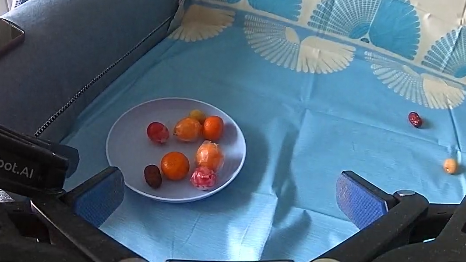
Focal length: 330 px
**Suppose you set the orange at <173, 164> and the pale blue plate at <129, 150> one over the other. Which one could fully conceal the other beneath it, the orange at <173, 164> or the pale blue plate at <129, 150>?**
the pale blue plate

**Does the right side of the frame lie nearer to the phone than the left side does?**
no

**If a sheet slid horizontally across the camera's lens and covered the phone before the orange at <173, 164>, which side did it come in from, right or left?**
left

